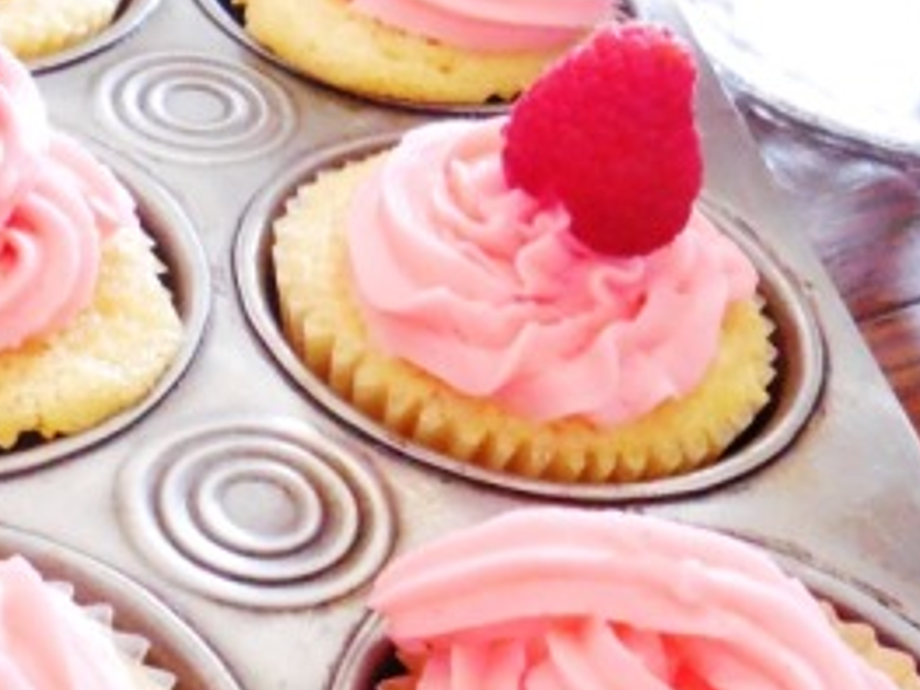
- camera depth of the fresh raspberry at [613, 138] (cm): 29.9
- camera-to-point [512, 418] distance (cm): 30.4
- point-to-point distance point [159, 323]–the fresh raspberry at [613, 138] (cm): 5.5
- point [645, 309] range from camera (cm): 30.5
- depth at point [159, 323] (cm): 30.5
- point [124, 71] range from camera (cm): 33.9
